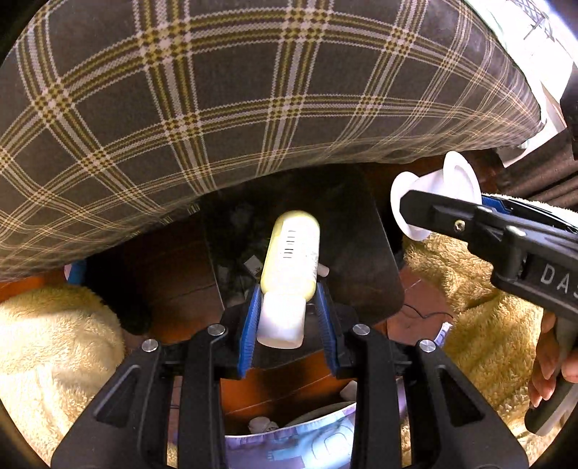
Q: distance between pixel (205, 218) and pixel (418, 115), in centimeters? 19.0 centimeters.
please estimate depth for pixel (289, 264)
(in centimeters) 10.9 centimeters.
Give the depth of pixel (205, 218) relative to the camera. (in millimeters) 197 millimeters.
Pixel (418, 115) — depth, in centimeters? 10.2 centimeters.
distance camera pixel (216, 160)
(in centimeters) 9.6 centimeters.
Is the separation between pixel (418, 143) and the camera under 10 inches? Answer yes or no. Yes.
